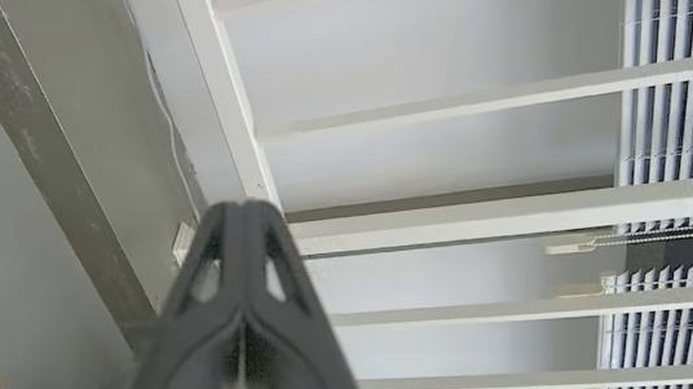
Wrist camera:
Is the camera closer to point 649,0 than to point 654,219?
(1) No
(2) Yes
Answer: (2) Yes
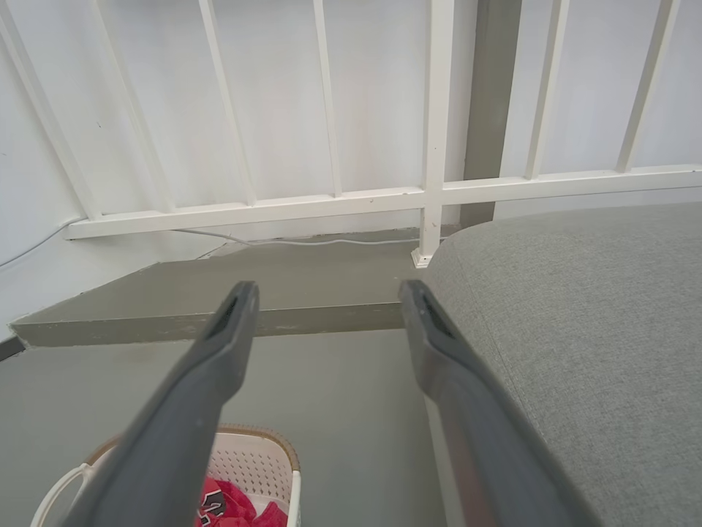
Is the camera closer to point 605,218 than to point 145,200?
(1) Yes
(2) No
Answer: (1) Yes
